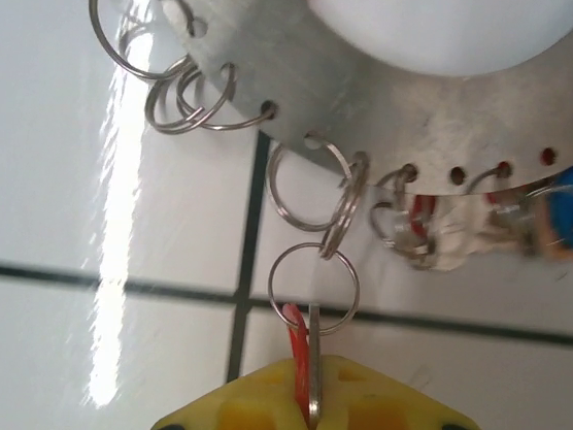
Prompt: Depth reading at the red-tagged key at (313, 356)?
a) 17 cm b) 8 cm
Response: b

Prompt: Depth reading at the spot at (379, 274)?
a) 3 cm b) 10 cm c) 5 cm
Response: b

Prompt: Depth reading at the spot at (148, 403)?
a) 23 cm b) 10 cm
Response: b

